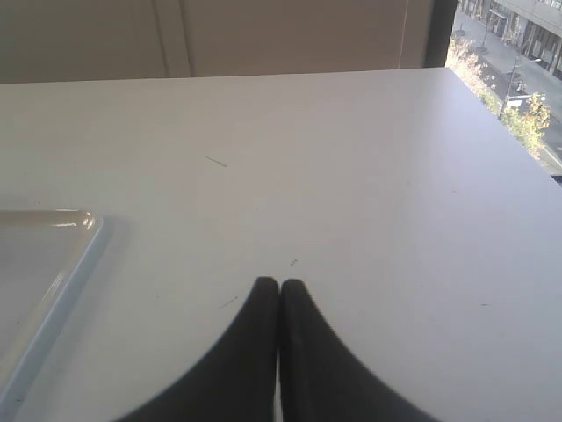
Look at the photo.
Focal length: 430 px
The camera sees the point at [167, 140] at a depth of 51 centimeters.
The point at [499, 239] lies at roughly 33 centimeters from the camera.
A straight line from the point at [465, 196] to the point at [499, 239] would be 6 centimeters long.
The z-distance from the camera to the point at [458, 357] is 26 centimeters.
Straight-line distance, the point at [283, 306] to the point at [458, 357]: 20 centimeters.
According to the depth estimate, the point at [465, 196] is 38 centimeters from the camera.
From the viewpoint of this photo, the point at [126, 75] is 93 centimeters away.
